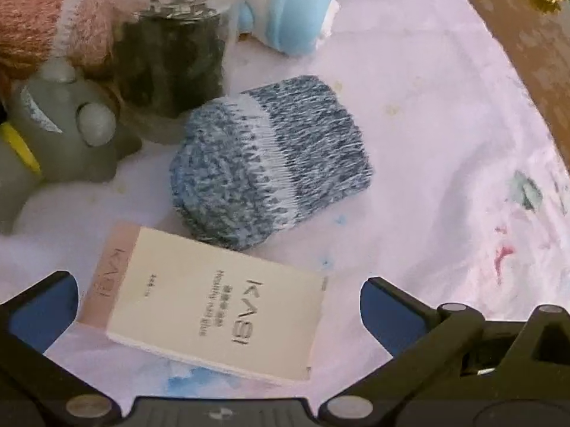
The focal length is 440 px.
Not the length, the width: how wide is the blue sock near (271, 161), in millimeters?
52 millimeters.
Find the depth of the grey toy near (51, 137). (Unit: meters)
0.153 meters.
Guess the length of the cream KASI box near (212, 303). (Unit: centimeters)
7.7 centimeters.
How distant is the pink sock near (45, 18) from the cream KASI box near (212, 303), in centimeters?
14.9 centimeters.
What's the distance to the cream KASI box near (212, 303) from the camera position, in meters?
0.140 meters.
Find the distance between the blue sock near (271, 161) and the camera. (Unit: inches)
6.0 inches.
